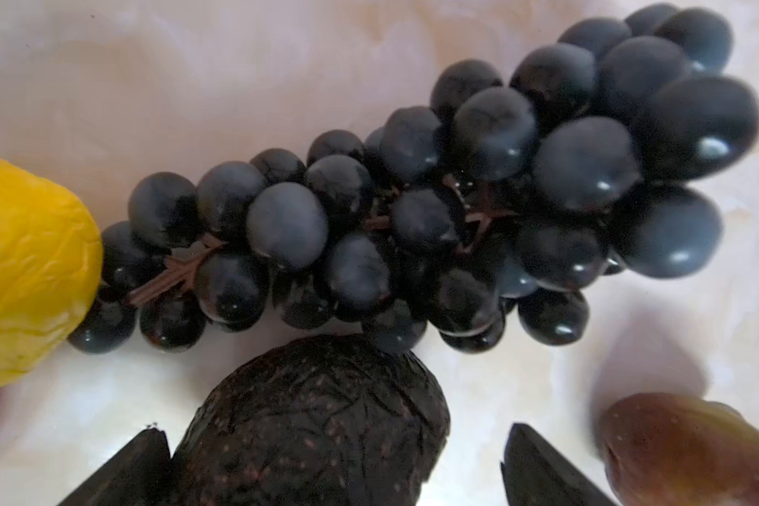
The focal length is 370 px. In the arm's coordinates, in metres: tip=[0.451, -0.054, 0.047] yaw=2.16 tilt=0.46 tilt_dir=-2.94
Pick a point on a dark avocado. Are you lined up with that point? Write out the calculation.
Dark avocado: pixel (300, 461)
Going straight down, the gripper lands at: (331, 449)
Gap right in the image ≈ -0.010 m
Gap up in the image ≈ 0.009 m (measured in the arm's xy plane; from this camera angle, the point appears below the landing spot)
Image right, in the arm's axes = (cos(yaw), sin(yaw)) = (cos(2.16), sin(2.16)) = (-0.556, 0.831)
Image up, in the arm's axes = (-sin(yaw), cos(yaw)) = (-0.831, -0.556)
Move = gap right × image right + gap up × image up = -0.010 × (-0.556, 0.831) + 0.009 × (-0.831, -0.556) = (-0.002, -0.013) m
Target = tip + move = (0.451, -0.054) + (-0.002, -0.013) = (0.449, -0.067) m
Length of the move = √((-0.002)² + (-0.013)²) = 0.013 m
Lined up (within 0.02 m)? 0.013 < 0.02, so yes
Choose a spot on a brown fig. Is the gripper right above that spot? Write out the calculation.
Brown fig: pixel (703, 473)
Going straight down, the gripper lands at: (331, 449)
Gap right in the image ≈ 0.114 m
Gap up in the image ≈ -0.018 m
Image right, in the arm's axes = (cos(yaw), sin(yaw)) = (cos(2.16), sin(2.16)) = (-0.556, 0.831)
Image up, in the arm's axes = (-sin(yaw), cos(yaw)) = (-0.831, -0.556)
Move = gap right × image right + gap up × image up = 0.114 × (-0.556, 0.831) + (-0.018) × (-0.831, -0.556) = (-0.048, 0.105) m
Target = tip + move = (0.451, -0.054) + (-0.048, 0.105) = (0.403, 0.051) m
Length of the move = √((-0.048)² + 0.105²) = 0.115 m
Lined up (within 0.02 m)? 0.115 ≥ 0.02, so no
